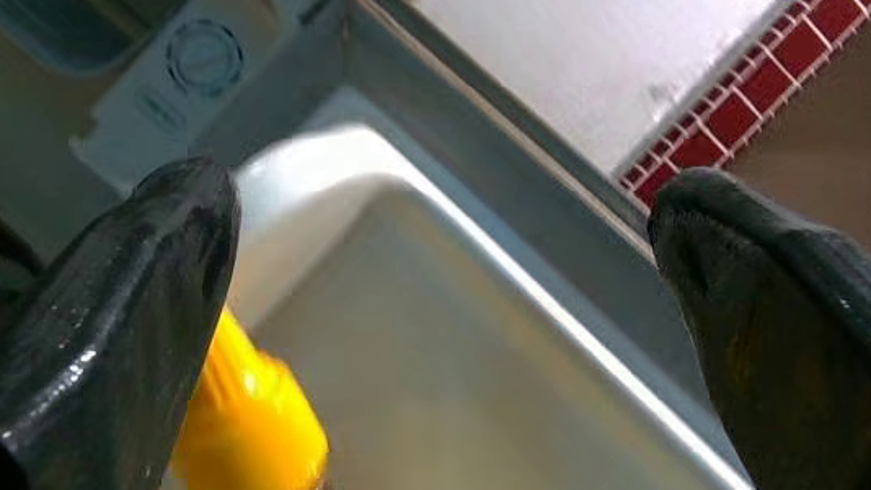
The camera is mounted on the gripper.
Would the thermostat dial at (204,59) make it through a 0.8 in-wide passage? nope
For this photo, is the yellow-capped bottle at (252,435) or the thermostat dial at (204,59) closer to the camera? the yellow-capped bottle
dist the thermostat dial at (204,59) to the yellow-capped bottle at (252,435)? 10.6 in
